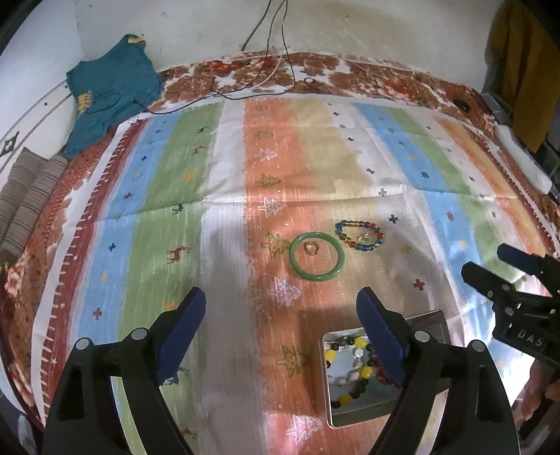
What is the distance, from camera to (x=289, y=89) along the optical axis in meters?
0.610

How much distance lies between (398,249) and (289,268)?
16.6 cm

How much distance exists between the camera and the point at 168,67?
700mm

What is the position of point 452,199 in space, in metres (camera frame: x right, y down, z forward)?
(0.356, -0.060, 0.357)

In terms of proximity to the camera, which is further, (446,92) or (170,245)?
(446,92)

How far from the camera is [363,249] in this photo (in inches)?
11.71

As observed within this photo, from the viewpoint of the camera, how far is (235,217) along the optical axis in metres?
0.322

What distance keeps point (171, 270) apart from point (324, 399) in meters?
0.240

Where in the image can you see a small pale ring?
[311,248]

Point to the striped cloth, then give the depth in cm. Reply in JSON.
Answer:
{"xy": [222, 218], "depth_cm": 31.8}

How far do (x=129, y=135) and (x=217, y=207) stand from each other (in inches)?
16.70

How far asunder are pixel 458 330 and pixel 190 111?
0.759m

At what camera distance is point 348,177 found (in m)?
0.376

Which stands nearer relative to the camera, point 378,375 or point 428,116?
point 378,375

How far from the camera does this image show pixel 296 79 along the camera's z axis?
0.648 metres

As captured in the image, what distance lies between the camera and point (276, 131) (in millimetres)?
458

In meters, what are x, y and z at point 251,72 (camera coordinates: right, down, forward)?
(-0.103, -0.567, 0.664)

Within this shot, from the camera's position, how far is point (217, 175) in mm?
375
